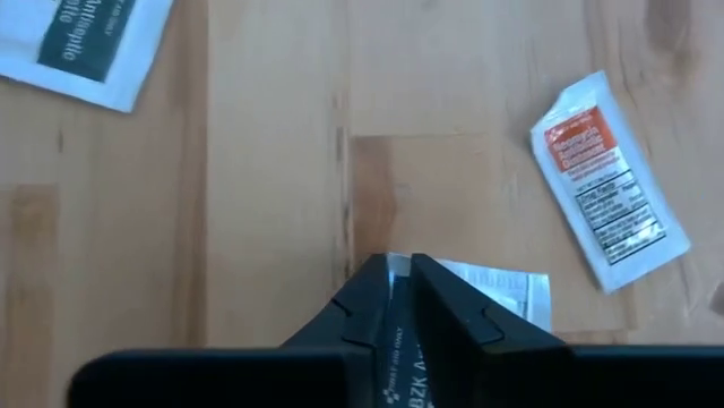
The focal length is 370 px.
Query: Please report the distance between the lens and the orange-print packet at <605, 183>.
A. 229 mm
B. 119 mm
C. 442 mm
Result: B.
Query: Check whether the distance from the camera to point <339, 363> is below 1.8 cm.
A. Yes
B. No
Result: B.
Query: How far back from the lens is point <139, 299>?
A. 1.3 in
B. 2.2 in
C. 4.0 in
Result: C.
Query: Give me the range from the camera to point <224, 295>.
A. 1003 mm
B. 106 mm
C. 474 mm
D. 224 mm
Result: B.
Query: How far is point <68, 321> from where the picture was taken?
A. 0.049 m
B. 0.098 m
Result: B.
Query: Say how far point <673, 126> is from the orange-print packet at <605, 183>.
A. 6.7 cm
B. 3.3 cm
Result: B.
